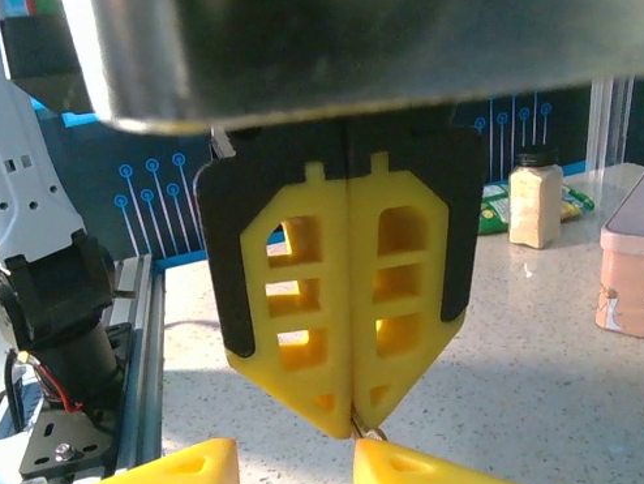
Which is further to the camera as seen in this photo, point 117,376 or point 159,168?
point 159,168

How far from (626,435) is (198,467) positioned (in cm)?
33.8

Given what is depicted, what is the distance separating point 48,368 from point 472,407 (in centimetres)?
32.7

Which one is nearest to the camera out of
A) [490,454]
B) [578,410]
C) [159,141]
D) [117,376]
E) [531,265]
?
[490,454]

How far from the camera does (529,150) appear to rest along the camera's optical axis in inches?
21.97

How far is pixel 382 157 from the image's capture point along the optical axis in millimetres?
89

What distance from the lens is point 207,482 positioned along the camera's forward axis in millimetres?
71

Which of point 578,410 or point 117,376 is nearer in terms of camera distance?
point 578,410

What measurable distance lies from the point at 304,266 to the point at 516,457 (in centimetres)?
28.7

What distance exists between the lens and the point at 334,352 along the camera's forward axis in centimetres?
10.2

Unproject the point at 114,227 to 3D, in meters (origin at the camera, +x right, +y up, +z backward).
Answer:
(-0.295, 0.020, -0.708)

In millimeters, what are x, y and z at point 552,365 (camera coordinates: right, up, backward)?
(176, -95, -395)

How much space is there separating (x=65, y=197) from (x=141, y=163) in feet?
1.096

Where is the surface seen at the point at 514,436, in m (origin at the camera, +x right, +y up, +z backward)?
(0.126, -0.128, -0.334)

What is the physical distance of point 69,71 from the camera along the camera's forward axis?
0.077 metres

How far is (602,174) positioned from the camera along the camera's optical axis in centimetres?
78.3

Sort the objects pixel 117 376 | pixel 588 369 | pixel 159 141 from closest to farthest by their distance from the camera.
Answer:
pixel 588 369, pixel 117 376, pixel 159 141

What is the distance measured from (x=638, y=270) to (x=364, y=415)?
0.363 metres

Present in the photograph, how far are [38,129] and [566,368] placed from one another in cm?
41.9

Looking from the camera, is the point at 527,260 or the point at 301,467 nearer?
the point at 301,467

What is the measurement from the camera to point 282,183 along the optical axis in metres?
0.087

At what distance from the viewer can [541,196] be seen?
21.79 inches

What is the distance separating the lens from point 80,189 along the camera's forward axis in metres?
0.678
